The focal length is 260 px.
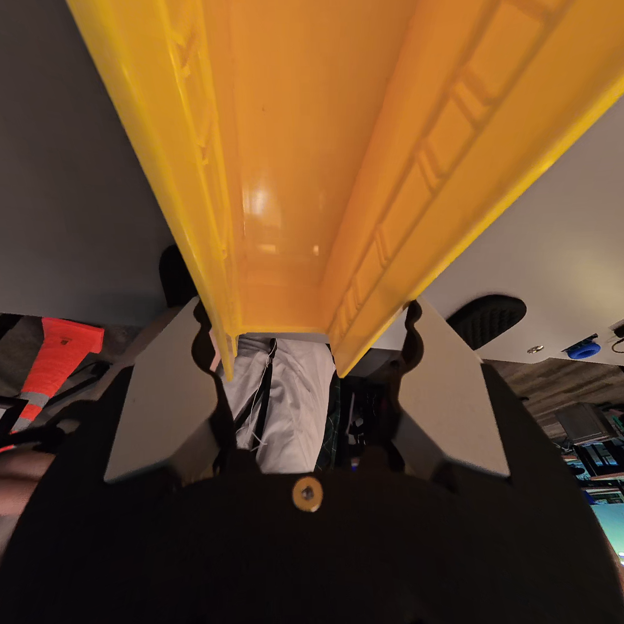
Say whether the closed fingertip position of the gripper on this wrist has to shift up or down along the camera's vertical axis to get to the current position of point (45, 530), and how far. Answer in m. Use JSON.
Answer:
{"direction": "down", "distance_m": 0.054}

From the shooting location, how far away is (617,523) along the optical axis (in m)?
3.99

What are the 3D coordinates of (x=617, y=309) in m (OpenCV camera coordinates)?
(0.609, -0.005, 0.521)

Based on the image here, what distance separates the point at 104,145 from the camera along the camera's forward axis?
252 millimetres

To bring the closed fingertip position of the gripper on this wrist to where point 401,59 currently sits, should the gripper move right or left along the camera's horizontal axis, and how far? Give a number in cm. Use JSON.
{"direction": "right", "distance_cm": 4.8}

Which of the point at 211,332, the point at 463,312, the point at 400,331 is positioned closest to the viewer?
the point at 211,332

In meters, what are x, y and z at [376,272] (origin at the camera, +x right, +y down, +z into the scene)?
(0.039, -0.024, 0.158)

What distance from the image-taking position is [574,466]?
436.6cm

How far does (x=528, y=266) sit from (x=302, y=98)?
0.44 m

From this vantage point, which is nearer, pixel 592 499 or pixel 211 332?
pixel 211 332

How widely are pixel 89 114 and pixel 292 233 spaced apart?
213mm

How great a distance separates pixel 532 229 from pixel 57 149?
560 mm

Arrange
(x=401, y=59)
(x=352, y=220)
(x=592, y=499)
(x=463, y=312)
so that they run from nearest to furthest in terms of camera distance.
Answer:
1. (x=401, y=59)
2. (x=352, y=220)
3. (x=463, y=312)
4. (x=592, y=499)

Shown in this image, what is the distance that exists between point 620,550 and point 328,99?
22.310 ft

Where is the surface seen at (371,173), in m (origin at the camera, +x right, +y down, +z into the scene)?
(0.037, -0.087, 0.163)

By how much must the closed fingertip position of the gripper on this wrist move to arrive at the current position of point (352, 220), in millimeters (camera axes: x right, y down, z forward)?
(32, -54, 40)

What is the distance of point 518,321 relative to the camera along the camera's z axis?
505 mm

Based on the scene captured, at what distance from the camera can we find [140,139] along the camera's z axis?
66 millimetres

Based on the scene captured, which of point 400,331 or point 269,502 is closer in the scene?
point 269,502

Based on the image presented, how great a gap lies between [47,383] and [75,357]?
170 millimetres

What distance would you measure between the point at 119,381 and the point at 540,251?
519 mm

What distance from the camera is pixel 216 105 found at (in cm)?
10.9

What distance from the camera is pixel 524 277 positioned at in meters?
0.43

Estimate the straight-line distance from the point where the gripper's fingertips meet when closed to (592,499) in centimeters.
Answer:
666.7

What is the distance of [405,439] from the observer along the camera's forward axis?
2.74 inches

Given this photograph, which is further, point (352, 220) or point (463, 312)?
point (463, 312)

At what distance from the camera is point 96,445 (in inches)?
2.45
